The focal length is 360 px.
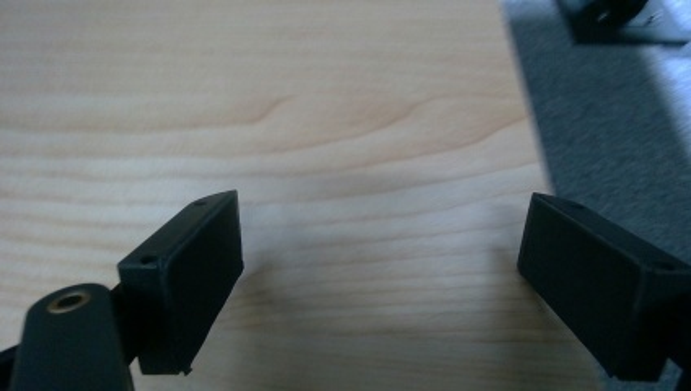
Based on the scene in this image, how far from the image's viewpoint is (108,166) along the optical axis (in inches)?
5.03

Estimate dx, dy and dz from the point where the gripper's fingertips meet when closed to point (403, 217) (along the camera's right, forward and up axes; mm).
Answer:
(10, 2, -1)

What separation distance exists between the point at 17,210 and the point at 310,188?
10.1 cm

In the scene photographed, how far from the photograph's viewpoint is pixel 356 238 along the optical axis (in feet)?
0.366

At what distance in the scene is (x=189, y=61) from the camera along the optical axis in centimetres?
15.2

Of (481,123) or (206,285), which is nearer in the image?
(206,285)

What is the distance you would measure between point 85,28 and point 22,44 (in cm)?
2.8

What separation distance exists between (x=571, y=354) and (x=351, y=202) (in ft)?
0.245

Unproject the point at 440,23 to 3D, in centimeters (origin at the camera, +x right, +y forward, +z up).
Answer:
(4.3, 15.7, 7.7)

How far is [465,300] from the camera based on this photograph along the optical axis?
102 millimetres

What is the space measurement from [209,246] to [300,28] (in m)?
0.119

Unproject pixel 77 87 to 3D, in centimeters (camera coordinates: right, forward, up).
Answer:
(-11.2, 14.7, 4.5)

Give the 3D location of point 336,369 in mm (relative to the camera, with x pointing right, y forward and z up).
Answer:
(-2, 95, -47)

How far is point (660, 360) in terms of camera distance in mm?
64

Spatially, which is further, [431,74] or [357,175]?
[431,74]

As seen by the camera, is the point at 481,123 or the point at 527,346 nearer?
the point at 527,346

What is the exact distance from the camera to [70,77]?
15.0 cm

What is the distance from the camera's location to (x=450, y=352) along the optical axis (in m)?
0.096

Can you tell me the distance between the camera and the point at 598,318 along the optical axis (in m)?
0.070

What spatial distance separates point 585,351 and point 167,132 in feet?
0.499

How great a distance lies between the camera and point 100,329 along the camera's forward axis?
0.178 ft

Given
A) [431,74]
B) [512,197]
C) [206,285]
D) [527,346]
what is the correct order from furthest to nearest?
1. [431,74]
2. [512,197]
3. [527,346]
4. [206,285]

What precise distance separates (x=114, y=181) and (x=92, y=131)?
0.028m

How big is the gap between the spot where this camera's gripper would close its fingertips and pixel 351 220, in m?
0.007

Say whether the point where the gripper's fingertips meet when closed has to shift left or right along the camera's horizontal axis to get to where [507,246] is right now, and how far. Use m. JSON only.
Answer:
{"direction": "right", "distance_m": 0.042}

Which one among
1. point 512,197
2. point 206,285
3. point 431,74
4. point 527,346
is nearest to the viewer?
point 206,285

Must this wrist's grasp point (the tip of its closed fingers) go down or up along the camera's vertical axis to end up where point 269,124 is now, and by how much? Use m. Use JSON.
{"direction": "up", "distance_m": 0.033}
